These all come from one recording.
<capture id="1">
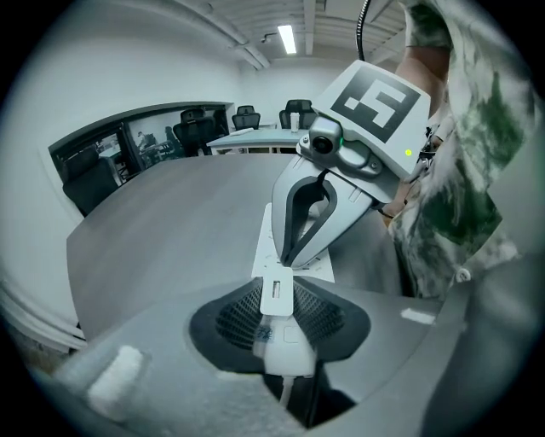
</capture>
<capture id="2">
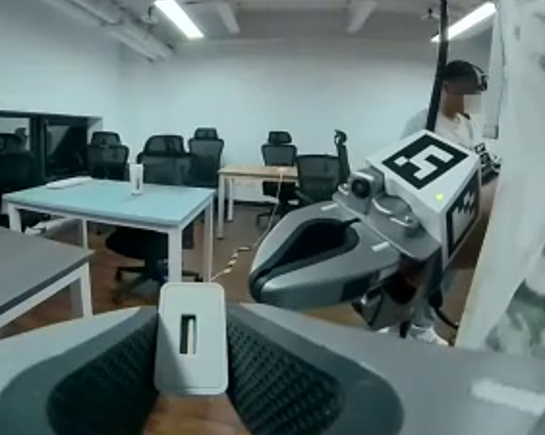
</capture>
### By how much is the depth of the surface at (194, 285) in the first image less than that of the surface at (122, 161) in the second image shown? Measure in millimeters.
2469

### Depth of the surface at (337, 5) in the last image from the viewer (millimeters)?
3198

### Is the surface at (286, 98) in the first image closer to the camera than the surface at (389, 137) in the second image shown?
yes

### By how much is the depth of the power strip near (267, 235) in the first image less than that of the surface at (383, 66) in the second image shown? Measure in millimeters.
3430

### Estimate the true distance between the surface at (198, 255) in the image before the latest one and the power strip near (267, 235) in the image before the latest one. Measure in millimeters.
107

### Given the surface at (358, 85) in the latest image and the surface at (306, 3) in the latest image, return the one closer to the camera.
surface at (306, 3) in the latest image

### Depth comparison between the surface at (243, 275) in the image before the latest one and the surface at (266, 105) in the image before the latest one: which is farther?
surface at (266, 105) in the image before the latest one

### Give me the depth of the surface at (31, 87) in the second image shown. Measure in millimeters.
1952

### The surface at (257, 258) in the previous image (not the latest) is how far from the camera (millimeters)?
143

